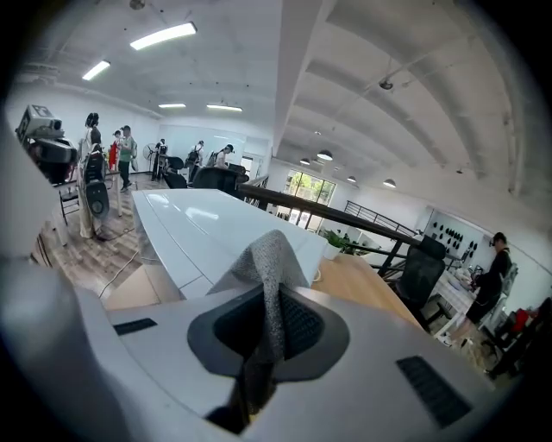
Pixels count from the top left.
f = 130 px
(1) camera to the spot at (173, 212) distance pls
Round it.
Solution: It's roughly 23 centimeters from the lens.
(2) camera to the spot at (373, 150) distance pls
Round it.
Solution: It's roughly 434 centimeters from the lens.
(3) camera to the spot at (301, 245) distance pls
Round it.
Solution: It's roughly 26 centimeters from the lens.
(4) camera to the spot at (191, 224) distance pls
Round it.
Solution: It's roughly 21 centimeters from the lens.
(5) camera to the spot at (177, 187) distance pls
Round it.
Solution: It's roughly 144 centimeters from the lens.
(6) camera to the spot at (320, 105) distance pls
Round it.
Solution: It's roughly 312 centimeters from the lens.
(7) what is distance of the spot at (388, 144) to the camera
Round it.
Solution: Approximately 345 centimeters.
